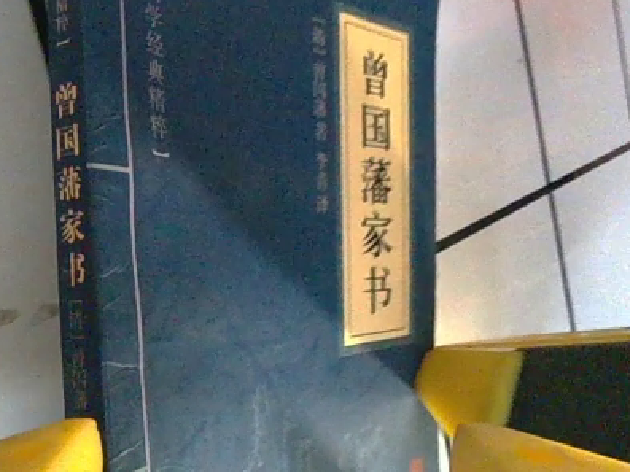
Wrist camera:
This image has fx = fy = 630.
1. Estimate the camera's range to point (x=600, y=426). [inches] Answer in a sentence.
The distance between the lens and point (x=600, y=426) is 6.2 inches.
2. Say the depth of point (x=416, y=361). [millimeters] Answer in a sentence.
The z-distance from the camera to point (x=416, y=361) is 190 millimeters.
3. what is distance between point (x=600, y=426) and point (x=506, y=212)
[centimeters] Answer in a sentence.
A straight line from point (x=600, y=426) to point (x=506, y=212) would be 10.9 centimeters long.
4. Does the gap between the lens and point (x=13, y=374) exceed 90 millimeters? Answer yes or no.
Yes.
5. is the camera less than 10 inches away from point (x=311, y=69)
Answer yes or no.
Yes.
